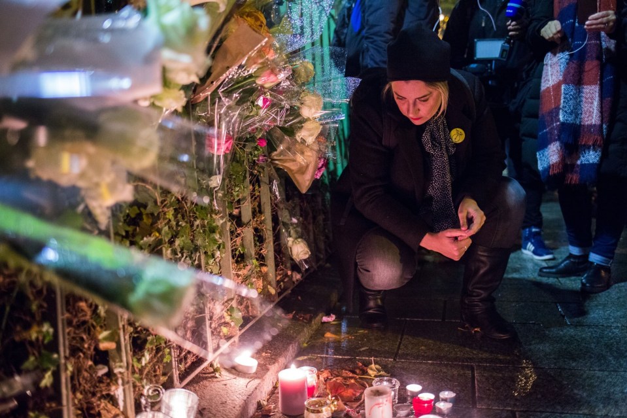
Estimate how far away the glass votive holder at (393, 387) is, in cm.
263.7
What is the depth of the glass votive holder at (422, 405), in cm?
248.8
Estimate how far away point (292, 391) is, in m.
2.529
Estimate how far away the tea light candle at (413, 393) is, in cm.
264.1
